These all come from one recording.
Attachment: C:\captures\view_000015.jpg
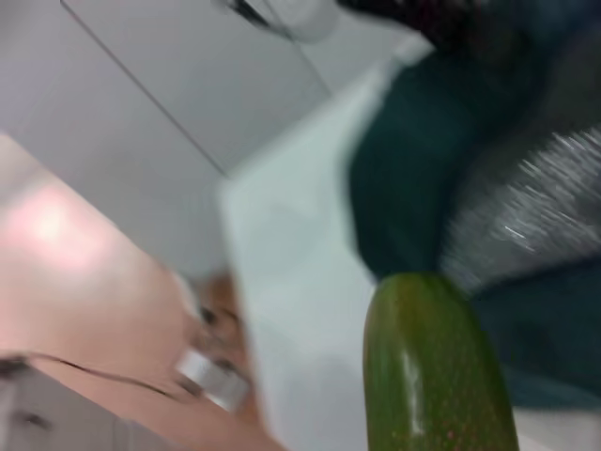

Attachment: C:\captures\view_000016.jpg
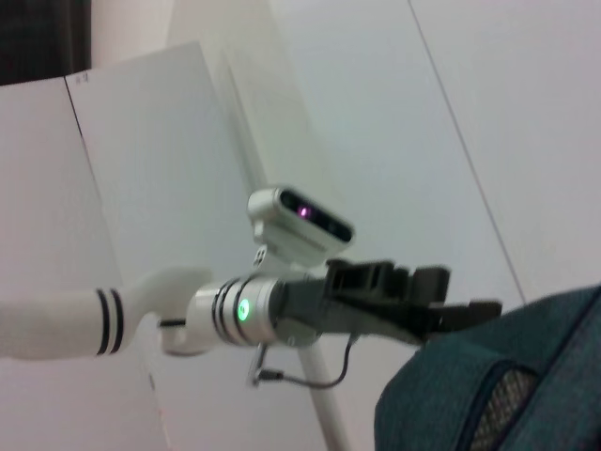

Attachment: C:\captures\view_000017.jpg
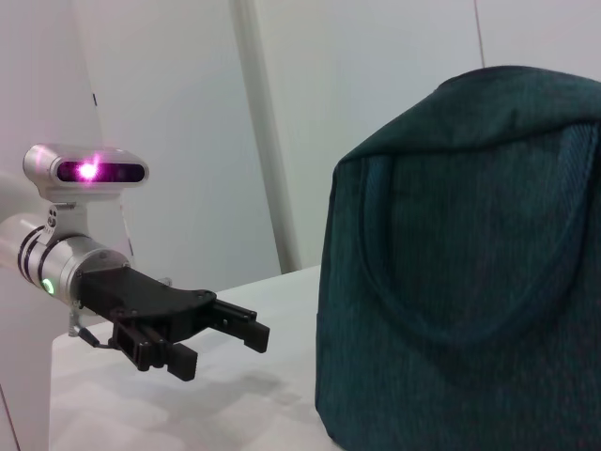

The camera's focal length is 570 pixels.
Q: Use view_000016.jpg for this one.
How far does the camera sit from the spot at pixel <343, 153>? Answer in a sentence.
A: I'd say 3.4 feet.
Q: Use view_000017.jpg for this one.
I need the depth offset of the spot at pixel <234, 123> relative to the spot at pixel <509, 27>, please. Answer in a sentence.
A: The spot at pixel <234, 123> sits 2.4 feet further back.
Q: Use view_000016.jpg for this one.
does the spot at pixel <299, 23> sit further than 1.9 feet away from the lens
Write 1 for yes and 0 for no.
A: 1
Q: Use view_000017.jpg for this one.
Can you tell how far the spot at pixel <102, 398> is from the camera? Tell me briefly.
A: Somewhere near 1.6 feet.
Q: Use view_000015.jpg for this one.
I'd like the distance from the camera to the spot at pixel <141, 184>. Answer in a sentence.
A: It's roughly 4.4 feet from the lens.
